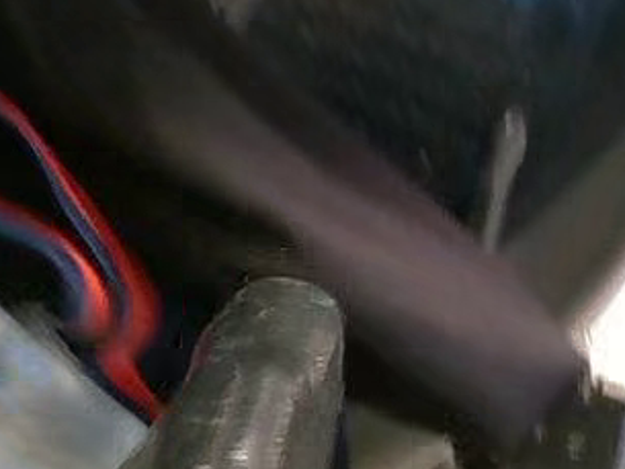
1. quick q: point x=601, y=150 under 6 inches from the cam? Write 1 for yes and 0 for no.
0
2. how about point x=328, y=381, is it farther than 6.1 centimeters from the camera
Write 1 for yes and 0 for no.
1
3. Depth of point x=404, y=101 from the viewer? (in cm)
Its depth is about 55.1 centimeters.
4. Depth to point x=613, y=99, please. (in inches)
Its depth is about 15.6 inches.
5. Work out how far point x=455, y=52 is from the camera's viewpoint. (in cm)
The camera is 53.1 centimeters from point x=455, y=52.
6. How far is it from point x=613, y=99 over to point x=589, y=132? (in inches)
Looks like 0.8 inches.
